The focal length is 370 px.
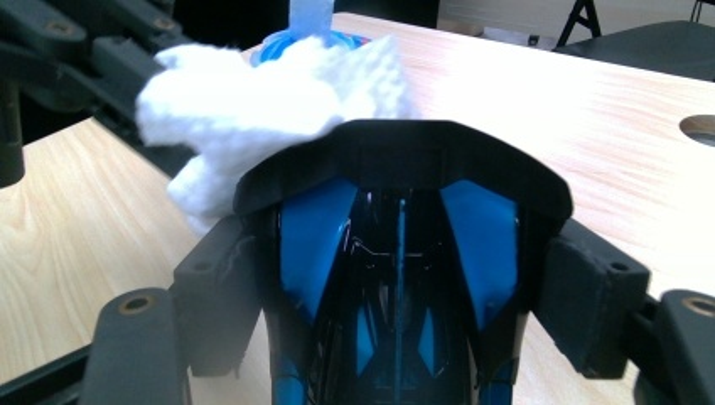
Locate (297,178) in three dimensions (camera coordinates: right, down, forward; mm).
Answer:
(-12, -5, 73)

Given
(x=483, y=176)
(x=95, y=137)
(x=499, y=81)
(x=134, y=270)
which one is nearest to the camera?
(x=483, y=176)

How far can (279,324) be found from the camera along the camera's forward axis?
0.080m

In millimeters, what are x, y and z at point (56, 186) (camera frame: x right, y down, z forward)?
(-295, -15, 357)

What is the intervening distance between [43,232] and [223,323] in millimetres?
341

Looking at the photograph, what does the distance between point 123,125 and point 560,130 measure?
32.8 centimetres

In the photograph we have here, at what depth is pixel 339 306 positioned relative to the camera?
84mm

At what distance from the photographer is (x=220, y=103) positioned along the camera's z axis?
8.3 centimetres

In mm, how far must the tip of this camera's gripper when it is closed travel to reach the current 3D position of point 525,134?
256

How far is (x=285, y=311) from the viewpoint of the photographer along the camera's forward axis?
0.080m

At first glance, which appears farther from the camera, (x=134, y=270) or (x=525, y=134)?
(x=525, y=134)

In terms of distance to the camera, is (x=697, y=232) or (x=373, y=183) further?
(x=697, y=232)

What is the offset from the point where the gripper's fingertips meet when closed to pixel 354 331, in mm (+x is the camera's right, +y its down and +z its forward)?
(-9, 23, -29)

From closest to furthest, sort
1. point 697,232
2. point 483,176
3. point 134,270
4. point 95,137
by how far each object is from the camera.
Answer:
point 483,176 < point 697,232 < point 134,270 < point 95,137

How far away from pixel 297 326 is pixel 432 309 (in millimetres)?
31

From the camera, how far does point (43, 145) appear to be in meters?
0.421

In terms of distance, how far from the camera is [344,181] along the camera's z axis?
7.5 cm

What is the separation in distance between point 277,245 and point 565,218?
0.197ft

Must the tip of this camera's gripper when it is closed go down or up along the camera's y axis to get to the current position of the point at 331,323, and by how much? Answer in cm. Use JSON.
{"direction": "down", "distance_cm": 2.1}

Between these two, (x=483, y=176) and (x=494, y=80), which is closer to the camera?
(x=483, y=176)

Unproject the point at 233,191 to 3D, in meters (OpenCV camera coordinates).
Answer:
(-0.031, -0.003, 0.092)

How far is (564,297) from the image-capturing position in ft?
0.243

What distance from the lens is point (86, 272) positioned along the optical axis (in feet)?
0.876

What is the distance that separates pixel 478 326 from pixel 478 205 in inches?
1.10

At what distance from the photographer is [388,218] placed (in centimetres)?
8.1

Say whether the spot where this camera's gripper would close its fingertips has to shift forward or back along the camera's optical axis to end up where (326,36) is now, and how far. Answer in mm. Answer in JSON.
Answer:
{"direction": "forward", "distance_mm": 199}
